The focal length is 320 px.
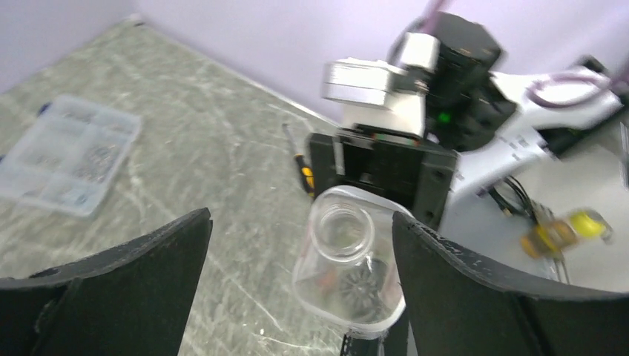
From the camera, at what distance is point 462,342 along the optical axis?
0.079 meters

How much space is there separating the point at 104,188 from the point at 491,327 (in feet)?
1.872

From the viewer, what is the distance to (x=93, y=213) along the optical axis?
500mm

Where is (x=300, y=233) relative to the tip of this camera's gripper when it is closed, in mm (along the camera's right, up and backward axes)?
(-20, -85, -467)

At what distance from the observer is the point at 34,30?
1.828 feet

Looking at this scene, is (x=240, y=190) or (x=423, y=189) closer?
(x=423, y=189)

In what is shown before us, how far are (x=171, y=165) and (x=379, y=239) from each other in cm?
51.0

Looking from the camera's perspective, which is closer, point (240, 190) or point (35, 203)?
point (35, 203)

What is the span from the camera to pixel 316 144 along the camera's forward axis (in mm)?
244

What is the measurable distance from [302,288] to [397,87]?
13.8 cm

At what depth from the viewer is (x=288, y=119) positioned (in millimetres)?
771

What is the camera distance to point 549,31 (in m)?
0.610

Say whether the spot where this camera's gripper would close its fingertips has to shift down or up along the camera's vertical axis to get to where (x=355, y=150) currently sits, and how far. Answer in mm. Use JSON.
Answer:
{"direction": "up", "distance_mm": 41}

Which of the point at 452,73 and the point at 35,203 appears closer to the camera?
the point at 452,73

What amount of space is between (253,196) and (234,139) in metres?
0.141

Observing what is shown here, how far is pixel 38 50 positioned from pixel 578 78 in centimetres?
86.1

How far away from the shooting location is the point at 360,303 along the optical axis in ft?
0.595

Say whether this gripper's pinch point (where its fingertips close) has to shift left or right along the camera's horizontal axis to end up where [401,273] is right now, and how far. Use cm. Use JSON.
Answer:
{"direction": "right", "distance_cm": 4.2}

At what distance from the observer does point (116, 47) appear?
0.701m

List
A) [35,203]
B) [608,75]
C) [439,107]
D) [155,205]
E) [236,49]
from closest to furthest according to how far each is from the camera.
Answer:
[439,107]
[608,75]
[35,203]
[155,205]
[236,49]

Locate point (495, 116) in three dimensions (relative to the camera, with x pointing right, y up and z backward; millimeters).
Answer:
(174, 60, -304)

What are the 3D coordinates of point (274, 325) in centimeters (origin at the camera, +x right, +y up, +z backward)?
(-6.3, -23.1, -50.7)

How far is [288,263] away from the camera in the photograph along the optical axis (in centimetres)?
57.4

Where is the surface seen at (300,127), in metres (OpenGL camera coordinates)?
(-0.031, 0.127, -0.774)

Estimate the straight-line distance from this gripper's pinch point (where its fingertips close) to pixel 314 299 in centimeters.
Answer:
6.9

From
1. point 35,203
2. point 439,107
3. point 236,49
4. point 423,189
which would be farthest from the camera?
point 236,49

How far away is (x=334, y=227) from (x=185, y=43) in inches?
31.42
